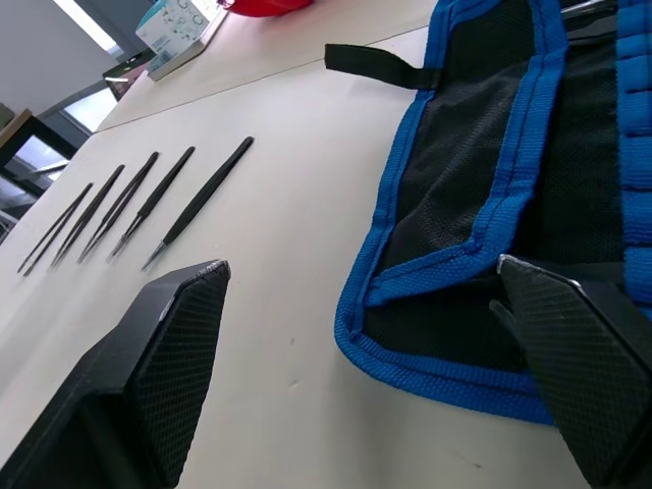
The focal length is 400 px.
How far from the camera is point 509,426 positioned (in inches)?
3.90

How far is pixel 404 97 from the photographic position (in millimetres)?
210

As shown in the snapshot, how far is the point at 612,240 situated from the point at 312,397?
4.08 inches

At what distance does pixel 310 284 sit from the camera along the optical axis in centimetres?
16.9

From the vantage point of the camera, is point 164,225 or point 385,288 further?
point 164,225

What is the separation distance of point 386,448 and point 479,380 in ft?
0.111

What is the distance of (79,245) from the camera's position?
14.10 inches

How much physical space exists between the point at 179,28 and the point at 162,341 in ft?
1.928

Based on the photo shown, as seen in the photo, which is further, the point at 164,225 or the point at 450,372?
the point at 164,225

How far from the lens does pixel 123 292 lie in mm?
262

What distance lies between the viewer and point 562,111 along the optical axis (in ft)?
0.449

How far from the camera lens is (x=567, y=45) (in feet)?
0.499

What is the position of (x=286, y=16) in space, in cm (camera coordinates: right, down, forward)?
(-4.2, -23.6, 41.2)

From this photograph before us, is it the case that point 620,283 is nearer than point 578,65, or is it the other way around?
point 620,283

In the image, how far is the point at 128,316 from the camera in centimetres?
6.8

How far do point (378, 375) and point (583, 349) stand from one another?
6.5 cm

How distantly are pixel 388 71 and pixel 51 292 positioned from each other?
12.66 inches

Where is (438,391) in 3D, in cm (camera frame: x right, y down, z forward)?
(3.1, 4.2, 10.9)

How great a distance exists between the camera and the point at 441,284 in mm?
119

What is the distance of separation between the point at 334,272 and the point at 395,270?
36 mm

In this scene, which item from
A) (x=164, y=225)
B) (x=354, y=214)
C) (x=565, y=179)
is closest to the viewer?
(x=565, y=179)

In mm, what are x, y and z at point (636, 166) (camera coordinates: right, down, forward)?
(86, -21, 108)

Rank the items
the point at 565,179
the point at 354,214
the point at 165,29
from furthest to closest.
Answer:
1. the point at 165,29
2. the point at 354,214
3. the point at 565,179
